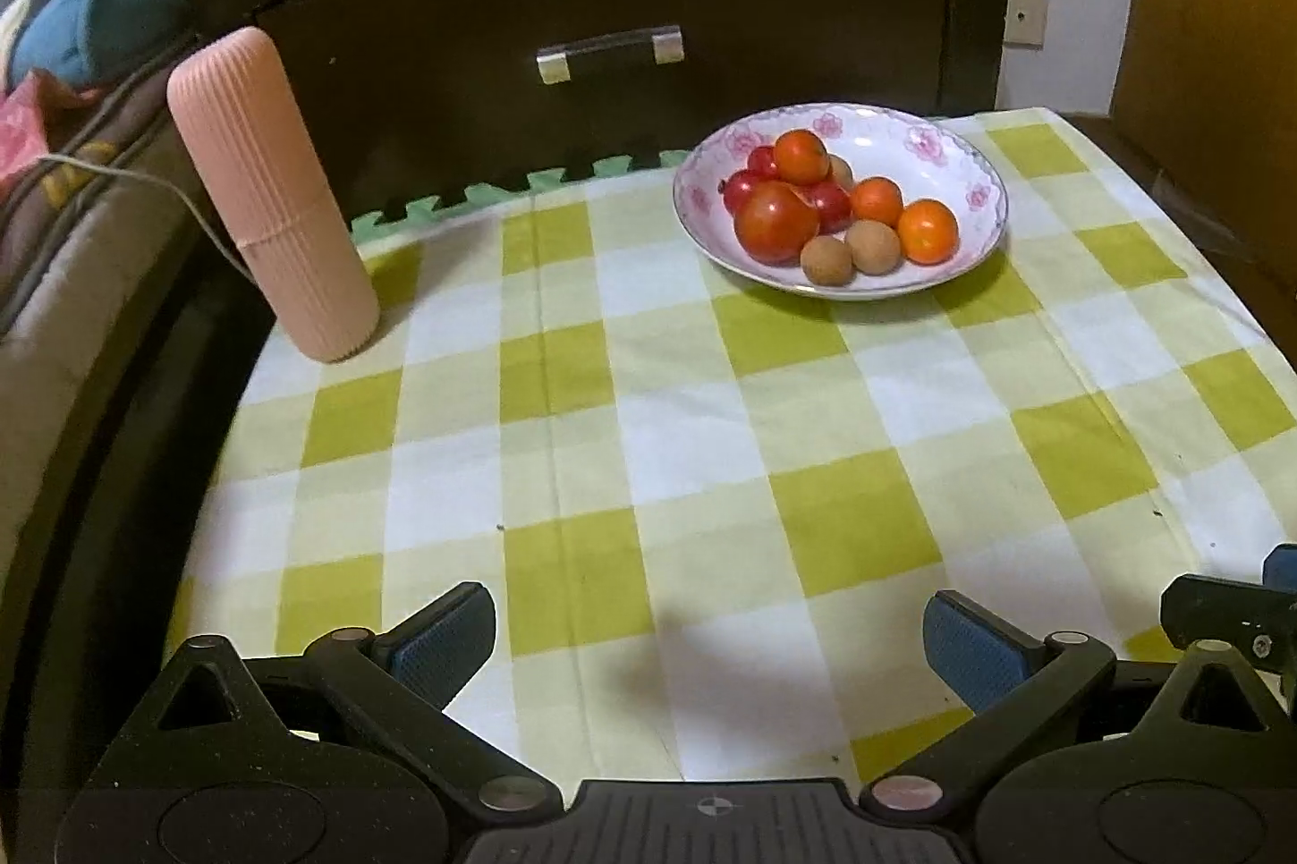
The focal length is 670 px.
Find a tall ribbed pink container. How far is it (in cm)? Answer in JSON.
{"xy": [231, 97], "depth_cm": 20.9}
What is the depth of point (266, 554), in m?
0.265
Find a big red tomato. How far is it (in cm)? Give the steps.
Pixel: (777, 223)
Edges: (745, 201), (802, 247)
Size in pixels = sqrt((802 - 745)**2 + (247 - 201)**2) = 73 px
Physical size ~ 3.7 cm
Depth = focal length * physical size / size in pixels = 670 * 3.7 / 73 = 34.0 cm
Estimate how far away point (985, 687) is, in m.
0.109
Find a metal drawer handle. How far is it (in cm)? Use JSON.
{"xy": [658, 45], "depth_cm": 36.1}
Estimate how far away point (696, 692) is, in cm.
22.5
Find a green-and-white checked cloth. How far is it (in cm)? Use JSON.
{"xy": [713, 493], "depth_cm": 27.6}
